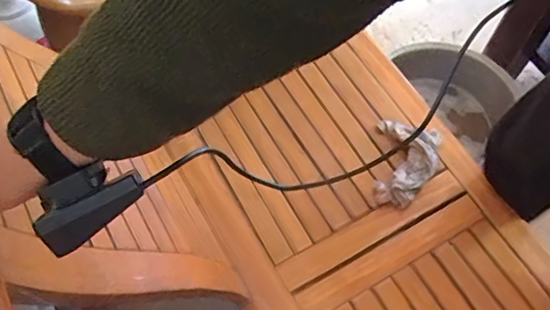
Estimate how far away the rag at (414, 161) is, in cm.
97.6
